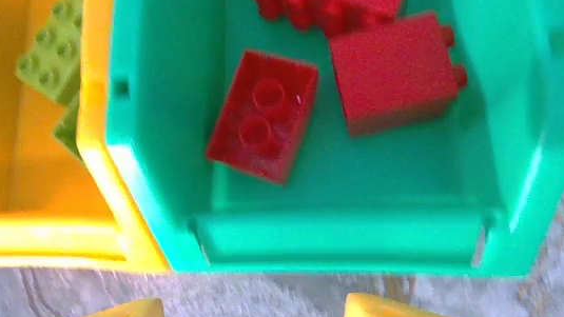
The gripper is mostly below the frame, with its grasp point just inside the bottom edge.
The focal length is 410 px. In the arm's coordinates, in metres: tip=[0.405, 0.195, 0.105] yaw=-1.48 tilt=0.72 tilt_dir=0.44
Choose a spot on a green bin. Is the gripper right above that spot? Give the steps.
Green bin: at (333, 236)
Where the gripper would land: (312, 286)
Error right in the image ≈ 0.015 m
Error up in the image ≈ 0.020 m
Image right, in the arm's axes = (cos(yaw), sin(yaw)) = (cos(-1.48), sin(-1.48)) = (0.091, -0.996)
Image up, in the arm's axes = (-sin(yaw), cos(yaw)) = (0.996, 0.091)
Move = error right * image right + error up * image up = 0.015 * (0.091, -0.996) + 0.020 * (0.996, 0.091) = (0.021, -0.013) m
New position = tip + move = (0.405, 0.195) + (0.021, -0.013) = (0.426, 0.182) m
Distance to move = sqrt(0.021^2 + (-0.013)^2) = 0.025 m
Lined up (within 0.02 m)? 0.025 >= 0.02, so no
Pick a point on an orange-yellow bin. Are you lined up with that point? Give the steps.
Orange-yellow bin: at (6, 234)
Where the gripper would land: (312, 286)
Error right in the image ≈ -0.117 m
Error up in the image ≈ 0.024 m
Image right, in the arm's axes = (cos(yaw), sin(yaw)) = (cos(-1.48), sin(-1.48)) = (0.091, -0.996)
Image up, in the arm's axes = (-sin(yaw), cos(yaw)) = (0.996, 0.091)
Move = error right * image right + error up * image up = -0.117 * (0.091, -0.996) + 0.024 * (0.996, 0.091) = (0.013, 0.119) m
New position = tip + move = (0.405, 0.195) + (0.013, 0.119) = (0.418, 0.314) m
Distance to move = sqrt(0.013^2 + 0.119^2) = 0.120 m
Lined up (within 0.02 m)? 0.120 >= 0.02, so no
